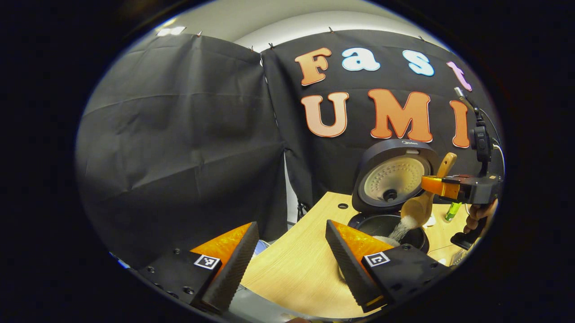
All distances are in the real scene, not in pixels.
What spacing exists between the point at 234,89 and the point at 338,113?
0.65 m

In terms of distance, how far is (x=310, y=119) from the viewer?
92.8 cm

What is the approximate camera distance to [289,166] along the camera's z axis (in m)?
1.16

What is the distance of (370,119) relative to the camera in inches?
26.81

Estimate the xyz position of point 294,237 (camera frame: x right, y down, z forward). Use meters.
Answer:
(0.023, 0.316, 0.474)

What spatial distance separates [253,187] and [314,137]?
1.834 ft

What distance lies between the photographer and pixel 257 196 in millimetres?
900

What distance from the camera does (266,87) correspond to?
98.0 cm

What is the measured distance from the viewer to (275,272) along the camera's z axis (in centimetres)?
30.0

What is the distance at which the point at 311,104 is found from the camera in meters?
0.88

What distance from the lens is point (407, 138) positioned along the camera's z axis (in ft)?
1.88

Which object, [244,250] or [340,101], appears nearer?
[244,250]

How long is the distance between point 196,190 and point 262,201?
0.52 m

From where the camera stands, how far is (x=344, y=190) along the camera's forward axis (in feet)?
3.09

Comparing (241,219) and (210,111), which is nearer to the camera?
(210,111)

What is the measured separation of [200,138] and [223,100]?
27.5cm

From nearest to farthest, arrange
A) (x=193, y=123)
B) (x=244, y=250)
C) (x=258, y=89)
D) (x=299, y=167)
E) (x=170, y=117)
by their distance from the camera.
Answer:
(x=244, y=250)
(x=170, y=117)
(x=193, y=123)
(x=258, y=89)
(x=299, y=167)

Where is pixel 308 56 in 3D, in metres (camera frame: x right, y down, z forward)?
(0.150, -0.877, 0.751)

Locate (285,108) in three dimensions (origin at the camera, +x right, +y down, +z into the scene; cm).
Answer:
(-2.2, -47.0, 100.0)

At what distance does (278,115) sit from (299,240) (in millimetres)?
950

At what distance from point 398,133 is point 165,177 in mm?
1116

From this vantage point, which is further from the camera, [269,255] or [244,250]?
[269,255]

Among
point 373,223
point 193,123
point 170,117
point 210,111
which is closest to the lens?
point 373,223
